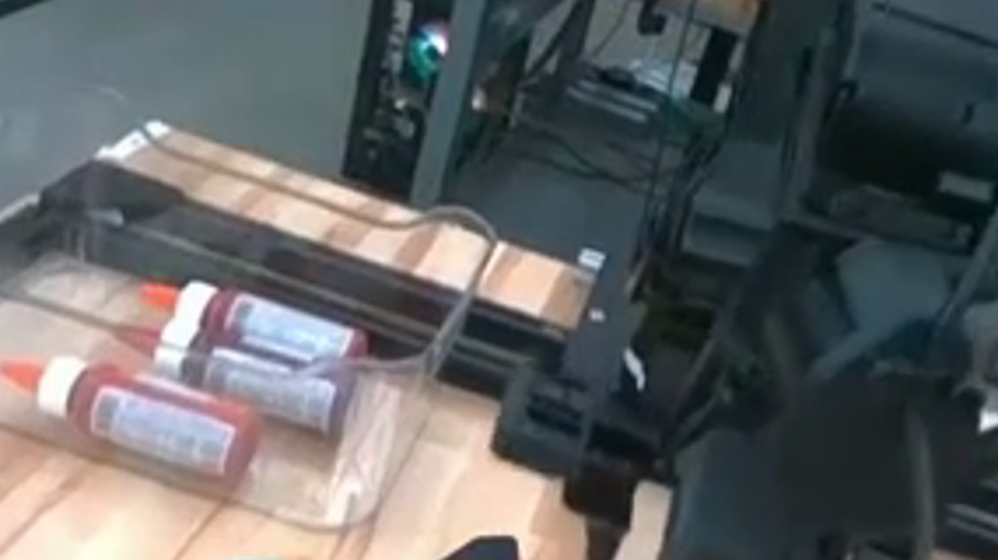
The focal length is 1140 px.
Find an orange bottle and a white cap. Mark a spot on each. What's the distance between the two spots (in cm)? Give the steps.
Orange bottle: at (131, 411), depth ≈ 51.7 cm
White cap: at (61, 372), depth ≈ 51.6 cm
Difference across the image ≈ 3.7 cm
Depth difference = 51.7 - 51.6 = 0.1 cm
Straight-line distance = √(difference across the image² + depth difference²) = √(3.7² + 0.1²) = 3.7 cm
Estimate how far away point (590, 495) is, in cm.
44.2
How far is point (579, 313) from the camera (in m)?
0.73
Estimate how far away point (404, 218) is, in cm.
81.5
